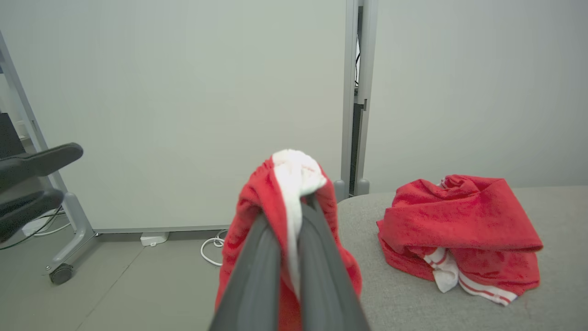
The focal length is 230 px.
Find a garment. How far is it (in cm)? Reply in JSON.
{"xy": [458, 237], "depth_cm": 21.8}
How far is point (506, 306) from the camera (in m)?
0.218
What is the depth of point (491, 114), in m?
0.652
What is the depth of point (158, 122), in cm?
67.0
